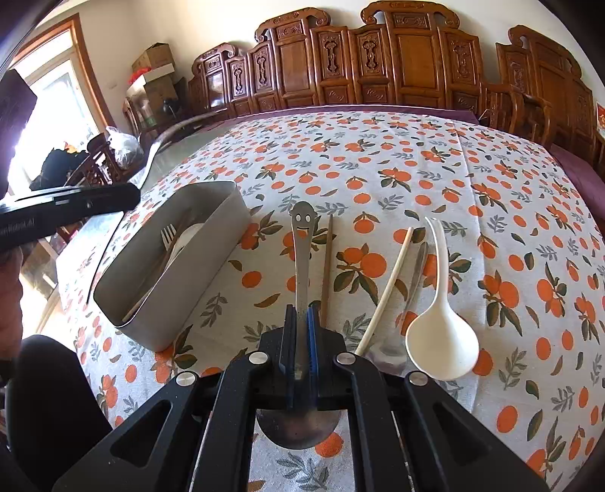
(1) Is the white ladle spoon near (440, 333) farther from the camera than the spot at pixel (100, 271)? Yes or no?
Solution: No
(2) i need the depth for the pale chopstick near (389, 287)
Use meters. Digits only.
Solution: 0.181
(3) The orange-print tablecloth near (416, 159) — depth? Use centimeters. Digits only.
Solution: 31.5
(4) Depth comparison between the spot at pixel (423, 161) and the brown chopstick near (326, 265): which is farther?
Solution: spot at pixel (423, 161)
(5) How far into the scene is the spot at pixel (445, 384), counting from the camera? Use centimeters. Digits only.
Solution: 12.0
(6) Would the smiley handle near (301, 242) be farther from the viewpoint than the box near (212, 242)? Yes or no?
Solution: No
